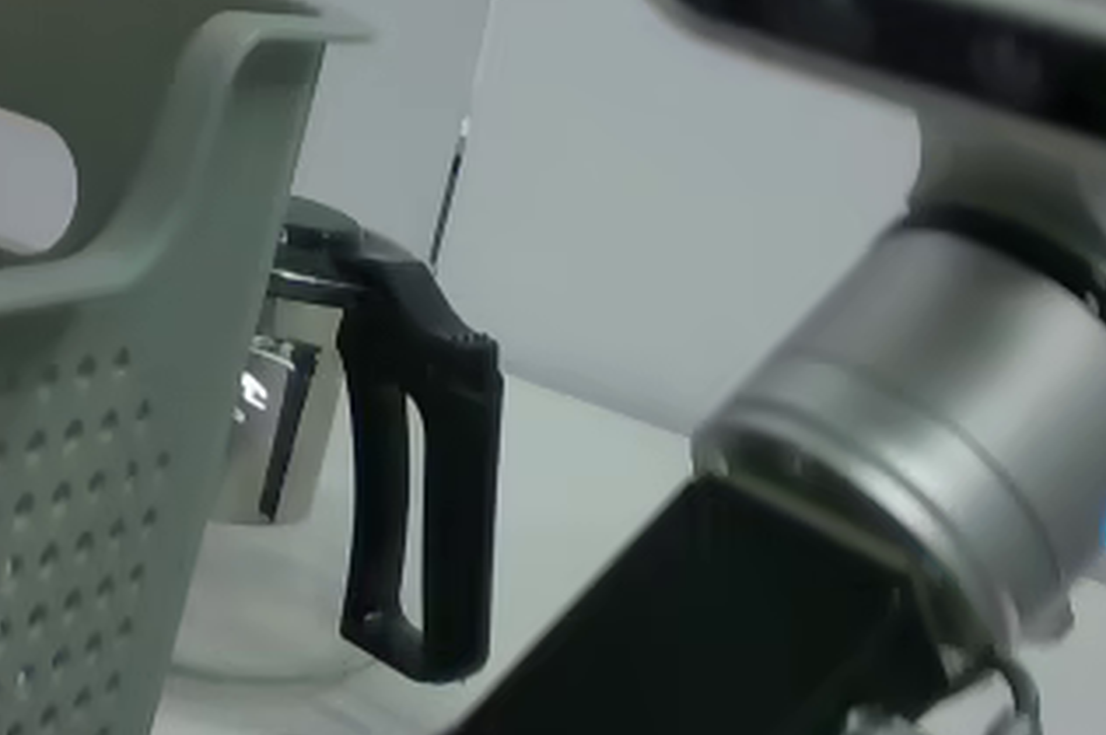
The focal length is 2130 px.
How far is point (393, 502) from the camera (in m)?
0.57
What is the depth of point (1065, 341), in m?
0.30
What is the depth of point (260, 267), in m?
0.36
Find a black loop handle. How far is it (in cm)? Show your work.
Position in the image: (404, 344)
Edges: (421, 264), (421, 680)
Apparent size = 680 − 264 = 416 px
True size ≈ 10.9 cm
Distance from the camera = focal length × true size / apparent size = 2130 × 10.9 / 416 = 55.8 cm
